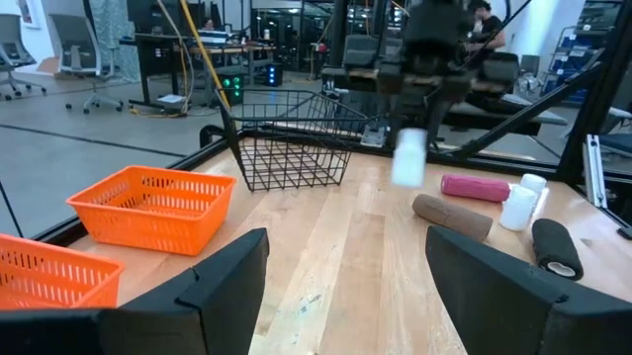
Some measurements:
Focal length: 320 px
Tell me how much more distant the spot at pixel (106, 99) is than the spot at pixel (365, 225). Round it.
Answer: 3.65 m more distance.
How far from the spot at pixel (106, 263) is the spot at pixel (171, 299)? Round it.
Answer: About 0.25 m apart.
Which sits further from the lens, the spot at pixel (106, 263) or the spot at pixel (171, 299)?
Answer: The spot at pixel (106, 263) is the farther one.
